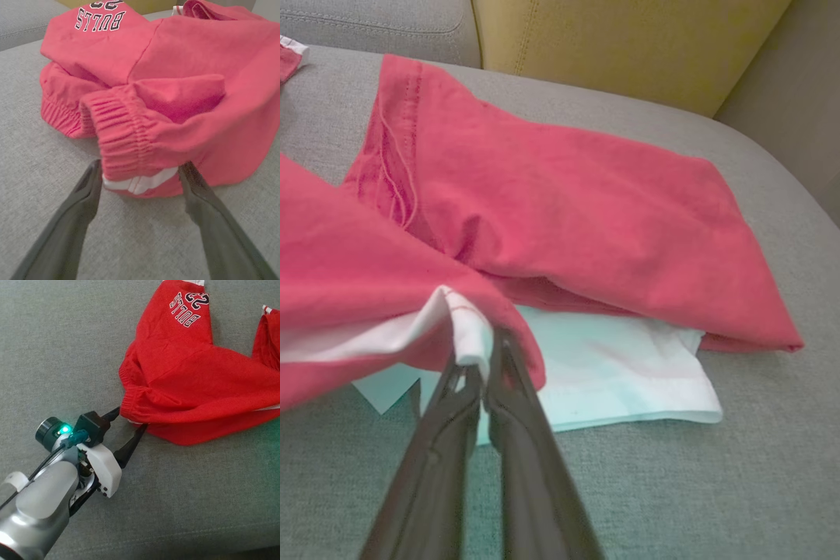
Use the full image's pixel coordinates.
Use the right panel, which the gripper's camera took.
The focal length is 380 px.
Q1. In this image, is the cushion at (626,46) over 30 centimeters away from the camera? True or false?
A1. True

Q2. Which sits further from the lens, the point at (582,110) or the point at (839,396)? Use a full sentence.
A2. Comparing how far the point at (839,396) and the point at (582,110) are from the camera, the farther is the point at (582,110).

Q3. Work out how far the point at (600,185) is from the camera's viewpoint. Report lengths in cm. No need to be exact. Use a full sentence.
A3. The range from the camera to the point at (600,185) is 20 centimeters.

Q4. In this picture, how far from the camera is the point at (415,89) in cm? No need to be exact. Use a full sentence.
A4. The point at (415,89) appears at a camera distance of 17 centimeters.

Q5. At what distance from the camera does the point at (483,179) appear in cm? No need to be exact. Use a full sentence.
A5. The point at (483,179) appears at a camera distance of 16 centimeters.

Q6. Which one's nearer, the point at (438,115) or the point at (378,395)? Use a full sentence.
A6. Of the two, the point at (438,115) and the point at (378,395), the one nearest the camera is the point at (378,395).

